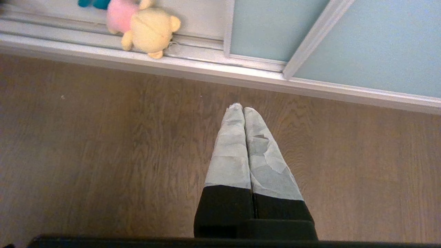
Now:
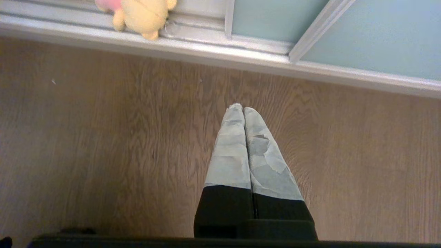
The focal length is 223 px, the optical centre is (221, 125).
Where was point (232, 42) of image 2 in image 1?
[231, 61]
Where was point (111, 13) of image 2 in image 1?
[121, 34]
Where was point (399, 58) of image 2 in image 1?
[382, 74]
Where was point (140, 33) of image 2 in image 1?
[146, 53]
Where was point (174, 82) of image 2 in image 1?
[176, 98]
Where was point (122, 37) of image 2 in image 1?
[130, 56]
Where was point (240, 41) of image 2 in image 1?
[238, 60]
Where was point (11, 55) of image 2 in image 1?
[25, 73]
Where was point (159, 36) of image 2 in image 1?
[163, 55]
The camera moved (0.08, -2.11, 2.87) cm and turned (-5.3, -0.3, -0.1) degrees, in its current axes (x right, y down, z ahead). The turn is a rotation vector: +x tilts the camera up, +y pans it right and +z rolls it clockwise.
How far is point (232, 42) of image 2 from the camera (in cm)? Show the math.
Match in image 1: (231, 61)
Lens distortion: small
Corrected for the turn = (231, 61) rotated by (5.3, 0.3, 0.1) degrees = (233, 38)
Disparity in y = 38 - 42 = -4 px, too small to triangulate
Estimated depth ~ 52.2 cm
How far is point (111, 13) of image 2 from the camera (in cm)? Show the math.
Match in image 1: (121, 34)
Lens distortion: small
Corrected for the turn = (121, 34) rotated by (5.3, 0.3, 0.1) degrees = (118, 9)
Disparity in x = 118 - 111 = 7 px, too small to triangulate
Estimated depth ~ 52.2 cm
